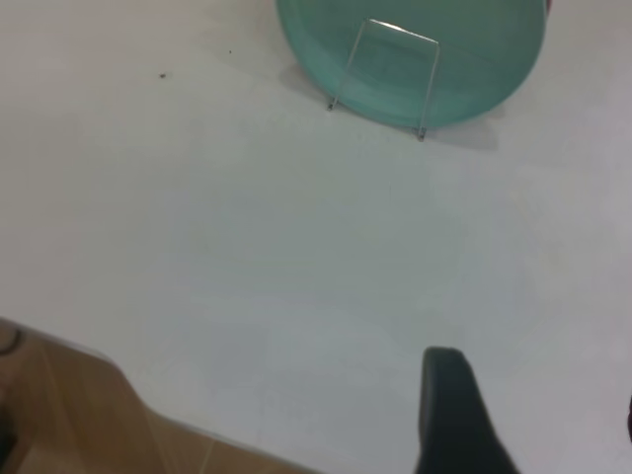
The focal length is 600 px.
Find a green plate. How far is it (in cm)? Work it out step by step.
Pixel: (473, 40)
Opposite edges: (303, 70), (531, 70)
Apparent size = 531 - 303 = 228 px
True size: about 18.6 cm
Distance from the camera = focal length * true size / apparent size = 600 * 18.6 / 228 = 48.9 cm
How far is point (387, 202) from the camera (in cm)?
49.8
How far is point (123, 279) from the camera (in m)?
0.450
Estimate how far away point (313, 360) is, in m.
0.435
